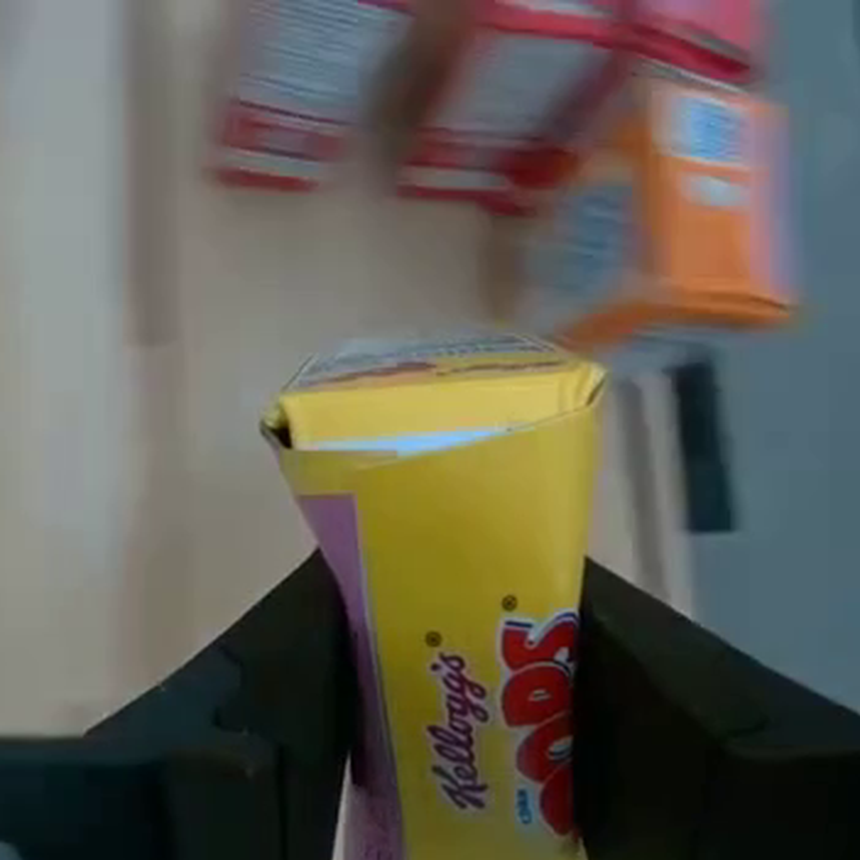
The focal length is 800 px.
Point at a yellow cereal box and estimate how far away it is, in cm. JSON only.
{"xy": [432, 432], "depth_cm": 7.7}
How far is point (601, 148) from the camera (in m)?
0.265
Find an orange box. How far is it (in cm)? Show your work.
Position in the image: (655, 243)
Edge pixels: (635, 77), (647, 337)
Span in pixels = √((647 − 635)² + (337 − 77)²) = 260 px
Physical span ≈ 8.1 cm
Depth = focal length × physical span ÷ span in pixels = 800 × 8.1 ÷ 260 = 24.9 cm
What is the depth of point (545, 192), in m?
0.333
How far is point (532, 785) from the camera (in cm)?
8.5
